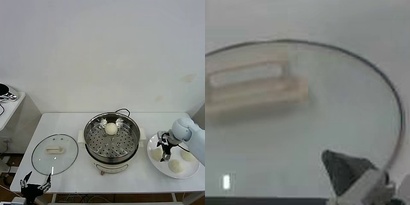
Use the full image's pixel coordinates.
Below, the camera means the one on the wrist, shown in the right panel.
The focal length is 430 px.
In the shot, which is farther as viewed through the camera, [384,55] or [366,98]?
[384,55]

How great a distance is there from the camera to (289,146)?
39.6cm

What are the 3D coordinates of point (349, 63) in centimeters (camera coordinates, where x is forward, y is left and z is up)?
(48.4, -4.5, 4.4)

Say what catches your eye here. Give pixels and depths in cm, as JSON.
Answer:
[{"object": "cover", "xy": [258, 115], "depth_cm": 43.2}]

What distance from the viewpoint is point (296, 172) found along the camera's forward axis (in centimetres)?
37.3

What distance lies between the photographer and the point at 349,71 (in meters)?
0.474

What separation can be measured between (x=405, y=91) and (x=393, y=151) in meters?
0.083

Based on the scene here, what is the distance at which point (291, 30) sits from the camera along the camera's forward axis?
1.838 feet

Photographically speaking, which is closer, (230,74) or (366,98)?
(230,74)

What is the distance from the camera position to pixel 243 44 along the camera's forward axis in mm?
542

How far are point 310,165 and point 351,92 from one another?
4.08 inches

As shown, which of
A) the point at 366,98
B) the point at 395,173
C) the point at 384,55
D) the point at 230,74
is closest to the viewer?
the point at 395,173

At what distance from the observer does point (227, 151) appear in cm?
39.7

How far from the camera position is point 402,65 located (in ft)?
1.566

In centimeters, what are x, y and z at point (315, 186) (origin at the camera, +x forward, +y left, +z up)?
(36.0, -0.4, -6.7)

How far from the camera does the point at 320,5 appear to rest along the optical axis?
604mm

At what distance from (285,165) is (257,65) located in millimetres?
95

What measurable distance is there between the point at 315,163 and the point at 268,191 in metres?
0.048
